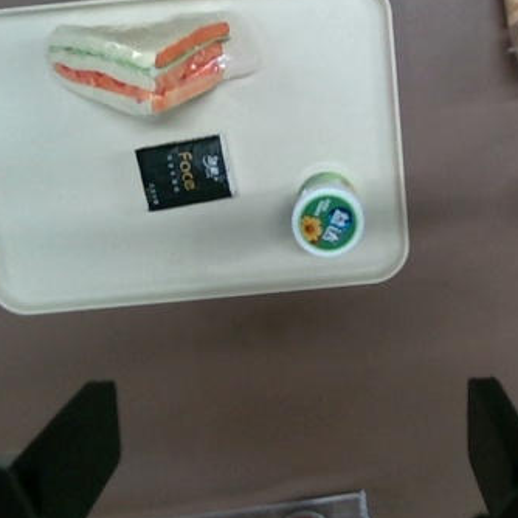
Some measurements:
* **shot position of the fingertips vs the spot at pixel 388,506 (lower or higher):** Higher.
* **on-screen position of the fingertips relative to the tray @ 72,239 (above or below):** Below.
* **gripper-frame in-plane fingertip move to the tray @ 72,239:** Left 22.9 centimetres, down 4.9 centimetres.
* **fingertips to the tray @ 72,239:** 44.2 centimetres.
